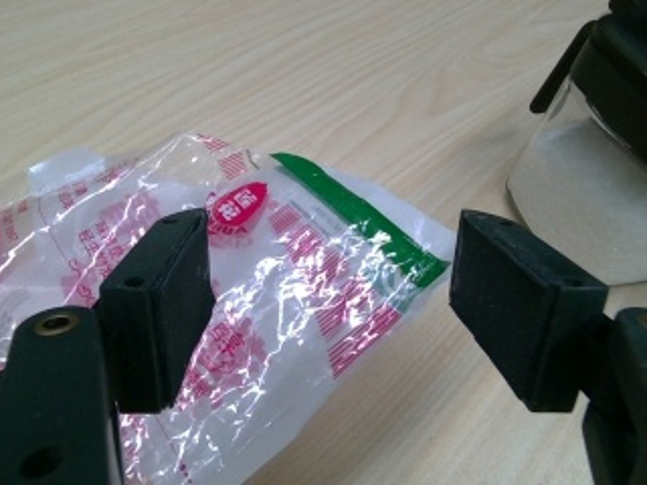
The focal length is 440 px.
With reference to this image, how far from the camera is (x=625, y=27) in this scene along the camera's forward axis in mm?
160

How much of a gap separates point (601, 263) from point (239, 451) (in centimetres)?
16.2

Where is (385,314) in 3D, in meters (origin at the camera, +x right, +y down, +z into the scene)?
(0.018, 0.021, 0.132)

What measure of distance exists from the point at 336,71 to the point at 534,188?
0.485 ft

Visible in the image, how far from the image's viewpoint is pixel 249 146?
0.768 feet

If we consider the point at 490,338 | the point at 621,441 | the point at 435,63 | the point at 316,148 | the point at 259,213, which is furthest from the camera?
the point at 435,63

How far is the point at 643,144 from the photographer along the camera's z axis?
0.148 metres

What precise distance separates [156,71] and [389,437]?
0.804 feet

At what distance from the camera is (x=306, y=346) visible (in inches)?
5.25

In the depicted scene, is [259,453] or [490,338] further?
[259,453]

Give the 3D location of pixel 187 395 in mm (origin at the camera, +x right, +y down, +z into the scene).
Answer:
(-39, 44, 123)

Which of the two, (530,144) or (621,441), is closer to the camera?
(621,441)

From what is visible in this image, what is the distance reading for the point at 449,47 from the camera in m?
0.317

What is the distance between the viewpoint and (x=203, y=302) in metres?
0.091

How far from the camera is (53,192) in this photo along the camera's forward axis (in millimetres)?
156

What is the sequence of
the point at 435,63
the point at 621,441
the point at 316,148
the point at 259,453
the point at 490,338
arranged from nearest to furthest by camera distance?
1. the point at 621,441
2. the point at 490,338
3. the point at 259,453
4. the point at 316,148
5. the point at 435,63

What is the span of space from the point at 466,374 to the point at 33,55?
308mm

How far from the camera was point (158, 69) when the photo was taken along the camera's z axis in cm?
26.9

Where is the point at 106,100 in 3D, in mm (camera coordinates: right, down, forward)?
(-127, -83, 247)

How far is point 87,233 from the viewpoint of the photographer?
0.144 meters

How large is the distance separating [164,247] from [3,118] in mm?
222
